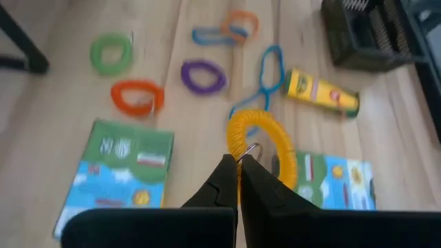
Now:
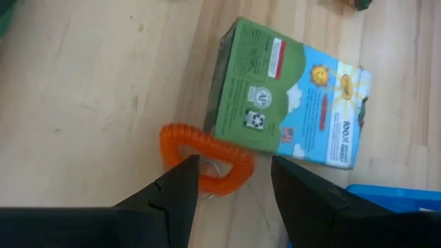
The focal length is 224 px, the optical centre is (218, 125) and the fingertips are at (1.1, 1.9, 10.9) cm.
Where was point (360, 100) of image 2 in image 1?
[368, 181]
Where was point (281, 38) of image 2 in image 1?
[309, 154]
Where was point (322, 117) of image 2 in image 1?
[346, 198]
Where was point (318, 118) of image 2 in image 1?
[343, 199]
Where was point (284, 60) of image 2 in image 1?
[313, 168]
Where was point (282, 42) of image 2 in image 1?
[310, 156]
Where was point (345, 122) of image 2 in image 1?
[362, 198]
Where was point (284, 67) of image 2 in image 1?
[314, 172]
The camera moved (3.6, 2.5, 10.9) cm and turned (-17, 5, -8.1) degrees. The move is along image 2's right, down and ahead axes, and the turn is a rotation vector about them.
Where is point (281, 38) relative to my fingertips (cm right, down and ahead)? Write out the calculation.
In image 1: (309, 154)
Lens distortion: small
With the camera's turn undone = (309, 154) rotated by (17, -5, 8.1) degrees = (287, 98)
Parallax in y = 98 − 38 = 60 px
Pixels from centre = 98 − 125 = -27 px
Depth = (focal length × move down − pixels from centre × move ahead) / parallax = (224 × 2.5 − (-27) × 10.9) / 60 = (560 − (-294.3)) / 60 = 854.3 / 60 = 14.2 cm
Right of the camera = (x − centre x) × depth / focal length = (281 − 218) × 14.2 / 224 = 4.0 cm
Down from the camera = (y − centre y) × depth / focal length = (38 − 125) × 14.2 / 224 = -5.5 cm
Offset = (right, down, depth) − fingertips = (4.0, -5.5, 14.2) − (1.1, 1.9, 10.9) = (2.9, -7.4, 3.3) cm
Between the fingers? no
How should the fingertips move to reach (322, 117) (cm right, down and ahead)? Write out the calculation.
In image 1: (346, 198)
Lens distortion: small
With the camera's turn undone = (346, 198) rotated by (17, -5, 8.1) degrees = (309, 142)
Parallax in y = 142 − 117 = 25 px
Pixels from centre = 142 − 125 = 17 px
Depth = (focal length × move down − pixels from centre × move ahead) / parallax = (224 × 2.5 − 17 × 10.9) / 25 = (560 − 185.3) / 25 = 374.7 / 25 = 15.0 cm
Right of the camera = (x − centre x) × depth / focal length = (322 − 218) × 15.0 / 224 = 7.0 cm
Down from the camera = (y − centre y) × depth / focal length = (117 − 125) × 15.0 / 224 = -0.5 cm
Offset = (right, down, depth) − fingertips = (7.0, -0.5, 15.0) − (1.1, 1.9, 10.9) = (5.9, -2.4, 4.1) cm
Between the fingers? no
